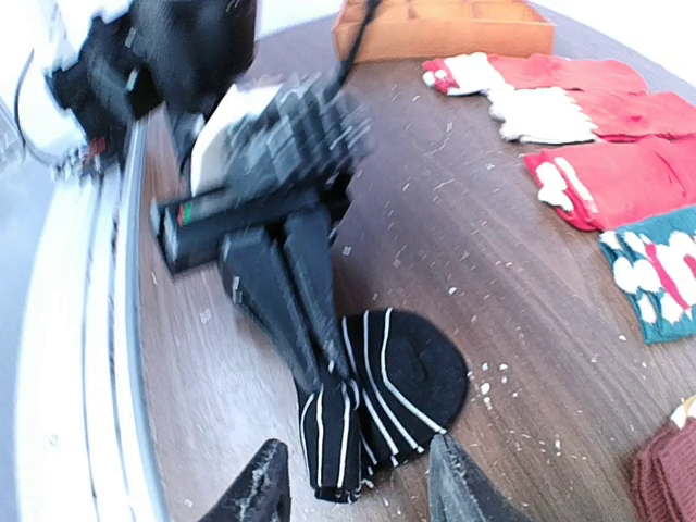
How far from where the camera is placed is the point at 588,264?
204 mm

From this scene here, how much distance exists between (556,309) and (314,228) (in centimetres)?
14.5

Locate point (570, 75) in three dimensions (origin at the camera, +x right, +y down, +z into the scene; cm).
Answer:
(24.3, -20.4, 32.9)

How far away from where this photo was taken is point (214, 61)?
0.146m

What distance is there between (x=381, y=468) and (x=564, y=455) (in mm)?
92

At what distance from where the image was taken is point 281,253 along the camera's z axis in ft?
0.530

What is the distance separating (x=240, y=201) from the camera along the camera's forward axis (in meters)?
0.154

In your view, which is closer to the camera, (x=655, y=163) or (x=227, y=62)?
(x=227, y=62)

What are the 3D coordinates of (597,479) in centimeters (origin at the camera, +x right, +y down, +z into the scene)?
(12.1, 11.0, 13.2)

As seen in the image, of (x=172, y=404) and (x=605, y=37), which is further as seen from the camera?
(x=605, y=37)

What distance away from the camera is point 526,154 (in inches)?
10.17

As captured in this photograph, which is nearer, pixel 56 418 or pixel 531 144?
pixel 56 418

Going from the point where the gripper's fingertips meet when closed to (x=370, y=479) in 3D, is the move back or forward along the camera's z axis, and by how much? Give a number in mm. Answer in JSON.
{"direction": "forward", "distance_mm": 64}

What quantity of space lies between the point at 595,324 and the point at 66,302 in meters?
0.396

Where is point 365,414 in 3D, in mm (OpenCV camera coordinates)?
(6, 76, 168)

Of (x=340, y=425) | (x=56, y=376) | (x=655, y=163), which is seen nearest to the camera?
(x=340, y=425)

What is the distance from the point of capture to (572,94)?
0.301 metres

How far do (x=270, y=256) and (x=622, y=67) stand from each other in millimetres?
473

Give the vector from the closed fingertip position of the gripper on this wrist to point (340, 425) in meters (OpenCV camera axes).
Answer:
(-0.007, 0.017, 0.054)

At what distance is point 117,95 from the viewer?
0.590 ft

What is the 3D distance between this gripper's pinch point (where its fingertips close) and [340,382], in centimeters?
6.7

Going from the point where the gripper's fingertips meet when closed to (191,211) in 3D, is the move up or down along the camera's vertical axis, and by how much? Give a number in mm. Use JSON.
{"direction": "up", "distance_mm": 75}

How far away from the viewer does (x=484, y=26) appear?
0.351 metres

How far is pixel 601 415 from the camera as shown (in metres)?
0.151

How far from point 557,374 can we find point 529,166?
0.160 meters

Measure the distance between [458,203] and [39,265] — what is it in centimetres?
40.6

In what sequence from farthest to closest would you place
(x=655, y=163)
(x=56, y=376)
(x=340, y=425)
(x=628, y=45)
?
(x=628, y=45), (x=655, y=163), (x=56, y=376), (x=340, y=425)
